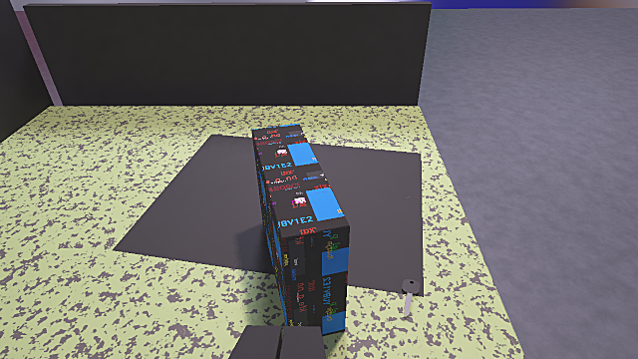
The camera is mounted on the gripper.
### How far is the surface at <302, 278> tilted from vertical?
0 deg.

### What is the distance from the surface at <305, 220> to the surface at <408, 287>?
18.0 cm.

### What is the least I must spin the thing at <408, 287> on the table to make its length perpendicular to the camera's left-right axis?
19 deg.

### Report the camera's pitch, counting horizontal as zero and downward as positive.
35 deg.

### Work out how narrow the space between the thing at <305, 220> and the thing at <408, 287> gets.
6.3 cm.

